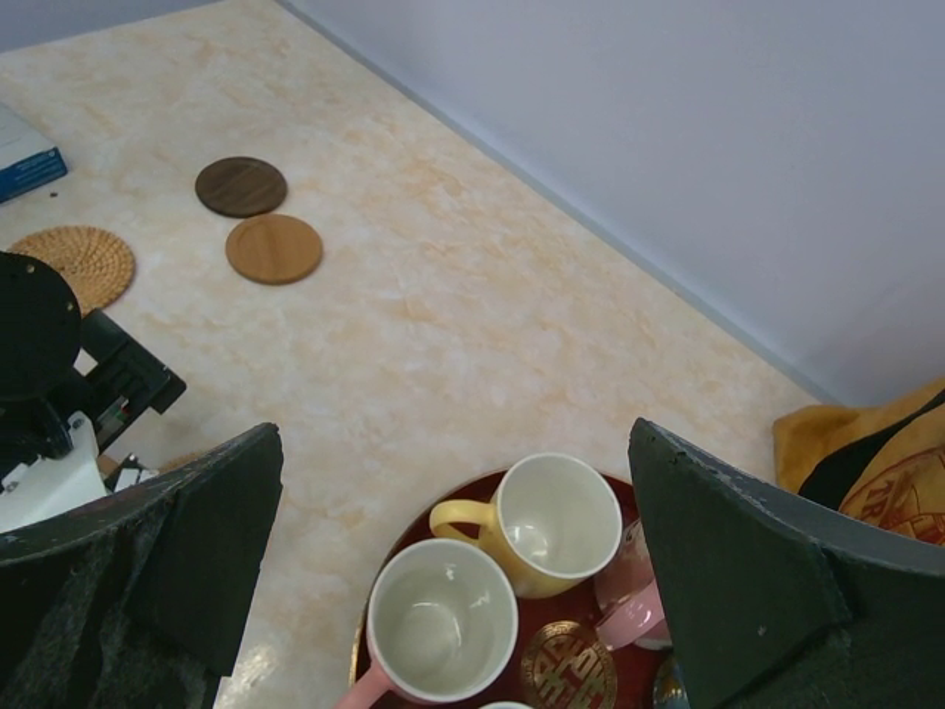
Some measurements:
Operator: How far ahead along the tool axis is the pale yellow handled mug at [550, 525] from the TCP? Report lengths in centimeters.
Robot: 10.2 centimeters
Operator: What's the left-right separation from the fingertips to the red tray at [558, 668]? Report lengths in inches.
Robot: 2.5 inches right
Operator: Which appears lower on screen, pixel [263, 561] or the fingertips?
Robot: pixel [263, 561]
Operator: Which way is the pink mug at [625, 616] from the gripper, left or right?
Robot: right
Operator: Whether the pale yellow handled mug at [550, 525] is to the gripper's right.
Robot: yes
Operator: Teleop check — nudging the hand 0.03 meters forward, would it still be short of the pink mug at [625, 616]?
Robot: no
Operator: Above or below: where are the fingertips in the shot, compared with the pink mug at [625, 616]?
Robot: above
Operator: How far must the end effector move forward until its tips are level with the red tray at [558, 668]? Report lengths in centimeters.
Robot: 1.2 centimeters
